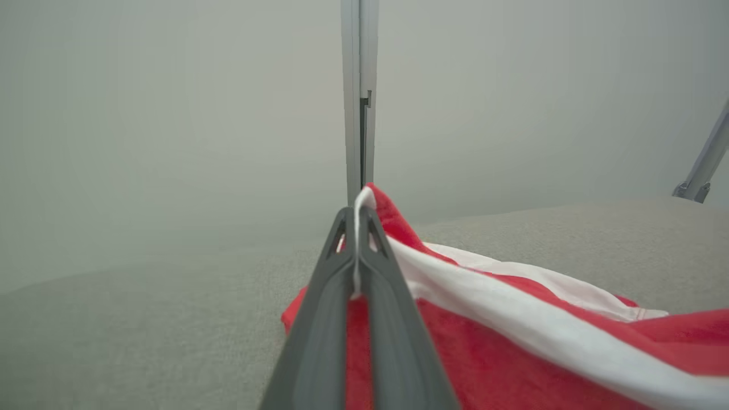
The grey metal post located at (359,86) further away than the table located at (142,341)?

yes

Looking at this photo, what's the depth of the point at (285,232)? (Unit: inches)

25 inches

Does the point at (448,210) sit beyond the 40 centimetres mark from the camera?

yes

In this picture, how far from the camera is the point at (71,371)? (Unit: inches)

8 inches

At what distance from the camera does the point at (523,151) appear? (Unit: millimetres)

680 millimetres

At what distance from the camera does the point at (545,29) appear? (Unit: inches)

22 inches

